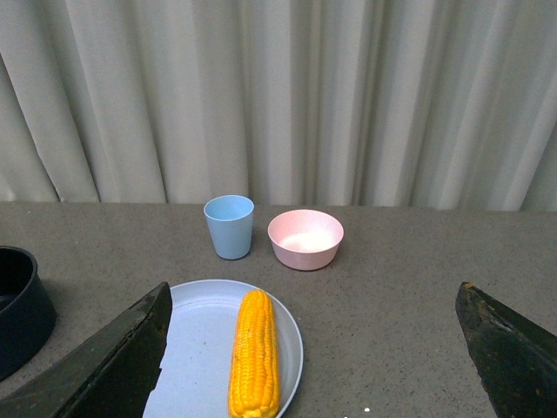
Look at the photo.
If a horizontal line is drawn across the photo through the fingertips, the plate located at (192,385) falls below it.
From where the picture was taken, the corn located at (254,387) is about 31.2 centimetres away.
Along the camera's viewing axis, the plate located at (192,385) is 36.6 centimetres out.
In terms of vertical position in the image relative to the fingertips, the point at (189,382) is further down.
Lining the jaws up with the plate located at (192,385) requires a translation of 10.0 centimetres left and 27.2 centimetres down.
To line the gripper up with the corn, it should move 3.0 centimetres left and 22.3 centimetres down.
